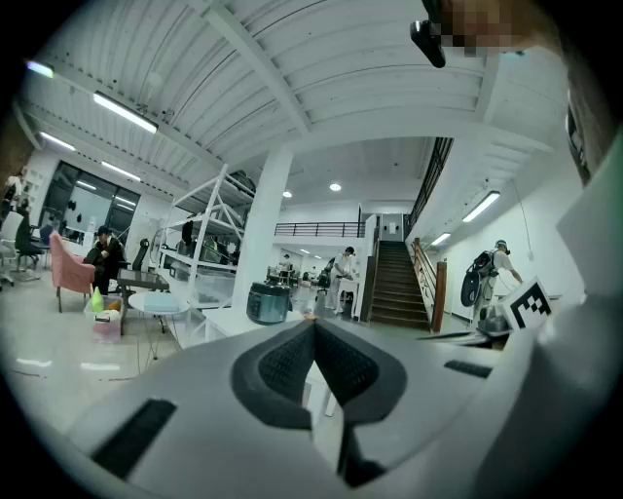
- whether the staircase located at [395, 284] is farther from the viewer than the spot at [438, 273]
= yes
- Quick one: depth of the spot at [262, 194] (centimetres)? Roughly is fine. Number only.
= 155
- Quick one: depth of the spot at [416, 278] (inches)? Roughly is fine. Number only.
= 141
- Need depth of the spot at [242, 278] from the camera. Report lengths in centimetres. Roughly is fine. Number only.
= 139
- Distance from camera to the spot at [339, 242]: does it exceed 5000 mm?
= yes
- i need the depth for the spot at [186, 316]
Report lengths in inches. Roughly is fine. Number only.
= 40
